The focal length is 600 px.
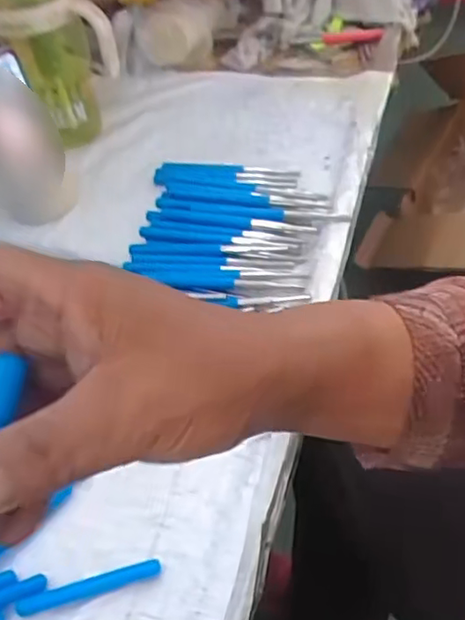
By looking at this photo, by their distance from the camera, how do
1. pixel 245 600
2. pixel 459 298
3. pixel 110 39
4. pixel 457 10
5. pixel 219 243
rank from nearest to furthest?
pixel 459 298, pixel 245 600, pixel 219 243, pixel 110 39, pixel 457 10

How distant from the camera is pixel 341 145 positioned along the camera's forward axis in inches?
30.08

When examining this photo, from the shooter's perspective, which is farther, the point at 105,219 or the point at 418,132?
the point at 418,132

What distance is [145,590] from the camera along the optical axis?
0.44 metres

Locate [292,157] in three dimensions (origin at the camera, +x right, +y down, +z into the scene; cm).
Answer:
(7.6, -19.1, 76.6)

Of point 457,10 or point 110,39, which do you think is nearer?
point 110,39

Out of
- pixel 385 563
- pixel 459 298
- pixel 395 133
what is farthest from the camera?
pixel 395 133

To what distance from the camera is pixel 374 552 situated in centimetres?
80.1

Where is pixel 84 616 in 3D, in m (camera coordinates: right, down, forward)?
(-0.106, 0.221, 0.429)

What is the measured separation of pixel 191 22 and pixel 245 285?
47.1 centimetres

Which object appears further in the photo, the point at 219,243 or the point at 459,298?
the point at 219,243

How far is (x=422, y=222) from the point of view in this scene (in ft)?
4.23

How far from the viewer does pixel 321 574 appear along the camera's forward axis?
800 millimetres

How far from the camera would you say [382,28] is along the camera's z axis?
3.074 ft

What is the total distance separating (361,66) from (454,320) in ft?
2.41

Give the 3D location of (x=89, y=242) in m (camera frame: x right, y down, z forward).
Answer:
(-0.166, -0.078, 0.710)

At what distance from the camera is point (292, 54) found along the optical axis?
0.93m

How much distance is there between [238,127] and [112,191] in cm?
20.2

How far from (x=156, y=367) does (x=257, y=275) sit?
17.40 inches

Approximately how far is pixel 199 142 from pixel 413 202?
0.73m

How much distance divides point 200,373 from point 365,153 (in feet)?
1.95

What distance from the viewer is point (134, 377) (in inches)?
7.45

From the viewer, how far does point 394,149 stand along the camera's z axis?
1.49 metres
